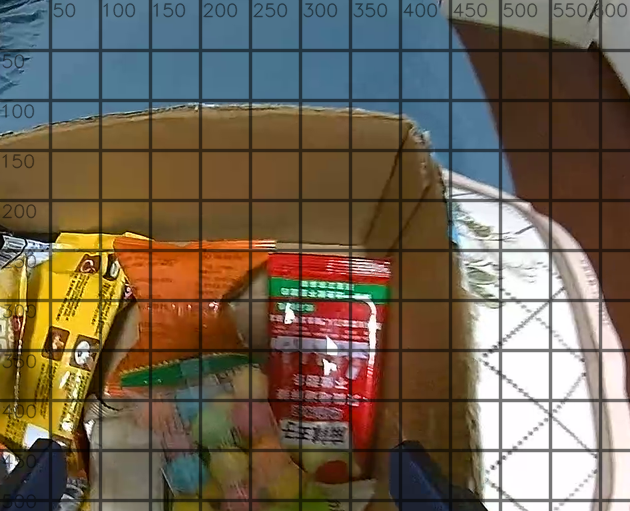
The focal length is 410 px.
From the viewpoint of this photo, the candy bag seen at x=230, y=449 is 15.7 centimeters away.
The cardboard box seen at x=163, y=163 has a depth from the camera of 17.9 centimeters.
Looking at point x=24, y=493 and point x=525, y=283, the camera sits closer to point x=24, y=493.
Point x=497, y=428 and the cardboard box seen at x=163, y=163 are 22.6 centimeters apart.
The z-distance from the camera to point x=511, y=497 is 18.7 centimeters.
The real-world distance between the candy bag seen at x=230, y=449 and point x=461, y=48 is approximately 92.6 centimeters.
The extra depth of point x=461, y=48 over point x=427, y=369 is 64.7 centimeters.
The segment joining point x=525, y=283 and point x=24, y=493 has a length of 29.7 centimeters.
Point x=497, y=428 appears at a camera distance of 20.5 centimeters.
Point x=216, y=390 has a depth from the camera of 17.0 centimeters.
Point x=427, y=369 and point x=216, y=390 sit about 9.1 centimeters from each other.
